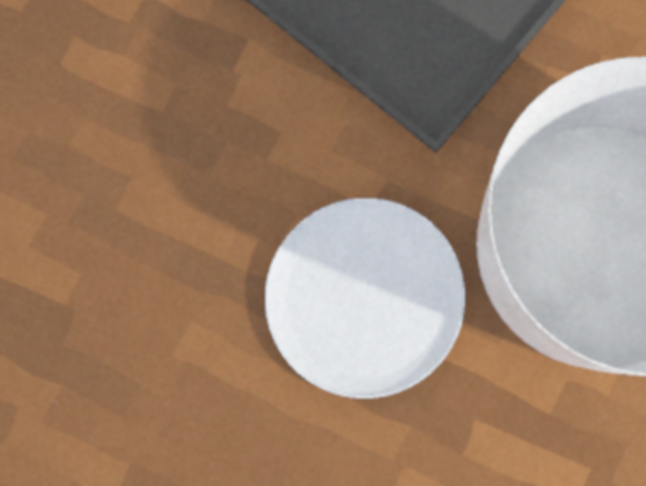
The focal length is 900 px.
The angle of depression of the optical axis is 80 deg.
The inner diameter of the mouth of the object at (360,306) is 16.8cm.
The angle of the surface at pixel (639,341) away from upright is 90 deg.
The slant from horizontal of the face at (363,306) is 0 deg.
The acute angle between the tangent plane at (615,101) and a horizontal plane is 88 deg.
